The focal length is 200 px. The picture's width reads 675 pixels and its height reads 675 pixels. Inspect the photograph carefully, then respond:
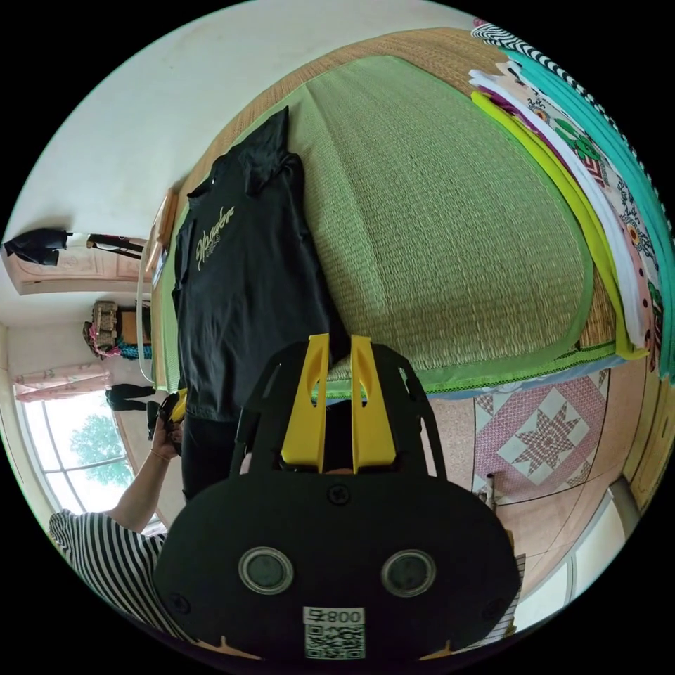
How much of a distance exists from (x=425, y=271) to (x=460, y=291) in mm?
52

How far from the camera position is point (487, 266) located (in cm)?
18.9

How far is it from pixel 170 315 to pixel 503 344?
1.25m

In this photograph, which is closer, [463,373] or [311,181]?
[463,373]

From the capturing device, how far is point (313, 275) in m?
0.31

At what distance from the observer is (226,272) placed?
1.513 ft

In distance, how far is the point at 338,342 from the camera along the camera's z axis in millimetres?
284

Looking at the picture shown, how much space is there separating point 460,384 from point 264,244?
1.452ft

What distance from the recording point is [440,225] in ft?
0.69

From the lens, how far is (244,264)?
1.361ft

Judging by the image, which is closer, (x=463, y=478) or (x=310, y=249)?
(x=310, y=249)

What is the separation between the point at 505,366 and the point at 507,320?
0.06m

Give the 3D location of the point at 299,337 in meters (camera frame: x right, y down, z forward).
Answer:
(-0.067, -0.013, 0.329)

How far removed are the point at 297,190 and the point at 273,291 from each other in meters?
0.21

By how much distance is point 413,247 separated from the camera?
9.17 inches

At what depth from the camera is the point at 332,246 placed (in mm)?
295

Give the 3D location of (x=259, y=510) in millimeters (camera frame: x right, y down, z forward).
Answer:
(-22, 45, 39)

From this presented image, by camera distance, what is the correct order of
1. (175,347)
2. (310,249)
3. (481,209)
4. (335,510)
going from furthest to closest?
(175,347)
(310,249)
(481,209)
(335,510)

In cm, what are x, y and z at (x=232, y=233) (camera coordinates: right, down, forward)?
(-29.7, -30.8, 44.9)

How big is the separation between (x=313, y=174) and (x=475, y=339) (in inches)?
16.28

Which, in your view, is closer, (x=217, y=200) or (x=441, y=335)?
(x=441, y=335)

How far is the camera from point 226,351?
452 millimetres

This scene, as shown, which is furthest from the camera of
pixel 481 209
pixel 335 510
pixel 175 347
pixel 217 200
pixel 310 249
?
pixel 175 347
